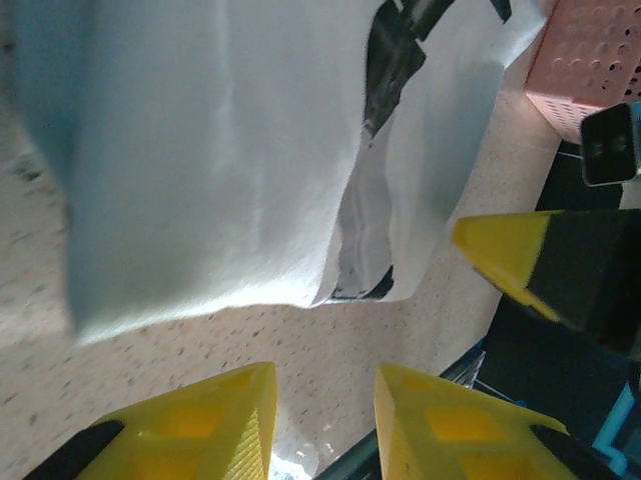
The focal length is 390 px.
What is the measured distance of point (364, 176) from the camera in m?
0.20

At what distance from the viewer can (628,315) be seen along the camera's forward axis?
17.5cm

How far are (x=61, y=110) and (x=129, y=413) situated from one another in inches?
3.56

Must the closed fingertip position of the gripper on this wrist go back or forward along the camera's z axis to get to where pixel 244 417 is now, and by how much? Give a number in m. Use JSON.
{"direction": "back", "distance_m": 0.028}

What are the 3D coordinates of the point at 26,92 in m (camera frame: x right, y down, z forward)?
(-0.081, -0.041, 0.106)

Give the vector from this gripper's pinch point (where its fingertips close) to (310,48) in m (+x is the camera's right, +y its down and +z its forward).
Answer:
(-0.004, -0.097, 0.033)

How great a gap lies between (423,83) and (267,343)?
0.17 meters

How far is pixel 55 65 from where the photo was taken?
0.11 m

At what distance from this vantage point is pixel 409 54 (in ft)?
0.58

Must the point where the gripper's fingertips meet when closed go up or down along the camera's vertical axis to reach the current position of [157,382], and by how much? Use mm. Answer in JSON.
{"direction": "down", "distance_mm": 32}

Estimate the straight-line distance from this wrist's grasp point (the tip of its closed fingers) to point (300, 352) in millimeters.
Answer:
172

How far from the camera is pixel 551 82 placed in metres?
0.36

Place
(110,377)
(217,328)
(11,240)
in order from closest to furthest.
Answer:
(11,240)
(110,377)
(217,328)

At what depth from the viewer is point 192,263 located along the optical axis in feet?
0.32

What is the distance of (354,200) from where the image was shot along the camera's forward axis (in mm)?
194

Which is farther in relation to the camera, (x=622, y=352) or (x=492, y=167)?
(x=492, y=167)

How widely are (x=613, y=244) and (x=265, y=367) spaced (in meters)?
0.17

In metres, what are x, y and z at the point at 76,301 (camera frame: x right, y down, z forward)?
(-0.050, 0.013, 0.080)

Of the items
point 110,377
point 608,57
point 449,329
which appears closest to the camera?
point 110,377

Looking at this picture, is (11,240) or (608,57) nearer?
(11,240)

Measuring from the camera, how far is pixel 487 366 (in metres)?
0.71

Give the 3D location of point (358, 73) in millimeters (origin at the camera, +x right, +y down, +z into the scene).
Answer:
(14, -63, 147)

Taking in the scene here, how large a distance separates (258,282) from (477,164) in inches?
11.98

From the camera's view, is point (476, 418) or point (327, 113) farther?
point (327, 113)

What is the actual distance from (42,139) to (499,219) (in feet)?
0.61

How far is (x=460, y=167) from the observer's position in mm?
252

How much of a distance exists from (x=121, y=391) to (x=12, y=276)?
0.07m
